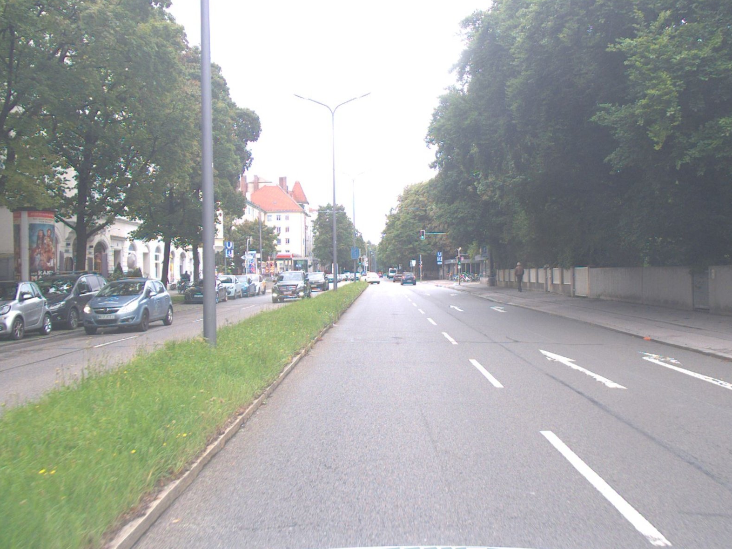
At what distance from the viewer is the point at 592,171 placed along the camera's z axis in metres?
30.2

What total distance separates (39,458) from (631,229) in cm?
2253

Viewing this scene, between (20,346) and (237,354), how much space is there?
11.2 m

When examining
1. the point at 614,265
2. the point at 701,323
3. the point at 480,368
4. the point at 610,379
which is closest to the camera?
the point at 610,379

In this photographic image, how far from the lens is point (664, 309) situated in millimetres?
25936

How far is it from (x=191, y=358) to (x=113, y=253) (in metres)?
48.8

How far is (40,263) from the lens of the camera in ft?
91.4

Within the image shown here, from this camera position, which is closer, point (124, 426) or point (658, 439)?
point (124, 426)

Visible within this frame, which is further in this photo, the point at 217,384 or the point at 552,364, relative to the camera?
the point at 552,364

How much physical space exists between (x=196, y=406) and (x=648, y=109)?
513 inches

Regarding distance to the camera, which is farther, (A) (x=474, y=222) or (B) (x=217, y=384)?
(A) (x=474, y=222)

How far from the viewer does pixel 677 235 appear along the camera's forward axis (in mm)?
28206

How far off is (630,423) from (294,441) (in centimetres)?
344

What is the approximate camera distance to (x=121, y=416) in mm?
6092

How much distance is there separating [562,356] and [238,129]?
39570 millimetres

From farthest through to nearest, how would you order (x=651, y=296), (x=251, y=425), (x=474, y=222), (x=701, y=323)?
1. (x=474, y=222)
2. (x=651, y=296)
3. (x=701, y=323)
4. (x=251, y=425)

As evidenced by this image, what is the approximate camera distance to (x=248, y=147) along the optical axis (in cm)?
5363

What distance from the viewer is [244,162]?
49.6 metres

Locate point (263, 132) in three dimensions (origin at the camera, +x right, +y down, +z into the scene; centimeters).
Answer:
(-693, -920, 5135)

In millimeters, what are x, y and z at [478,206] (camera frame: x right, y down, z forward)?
(8520, -4888, 56650)

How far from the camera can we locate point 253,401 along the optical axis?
818cm

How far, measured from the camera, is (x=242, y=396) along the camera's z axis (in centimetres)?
774

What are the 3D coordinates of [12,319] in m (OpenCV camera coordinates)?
(-9.23, 1.11, 20.13)
